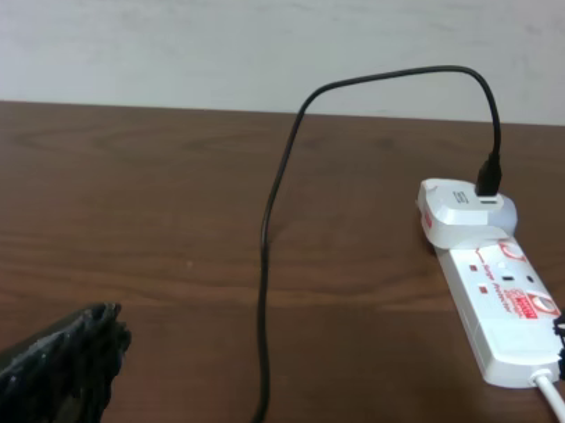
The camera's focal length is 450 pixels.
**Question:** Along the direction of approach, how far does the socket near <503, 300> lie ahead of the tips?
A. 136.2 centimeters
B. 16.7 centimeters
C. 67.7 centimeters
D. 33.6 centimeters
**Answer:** B

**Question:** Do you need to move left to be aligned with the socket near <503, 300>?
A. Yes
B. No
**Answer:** B

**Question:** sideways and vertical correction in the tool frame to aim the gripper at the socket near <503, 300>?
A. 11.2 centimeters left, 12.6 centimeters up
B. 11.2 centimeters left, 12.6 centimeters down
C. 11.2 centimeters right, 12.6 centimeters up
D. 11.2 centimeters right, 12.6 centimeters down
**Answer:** D

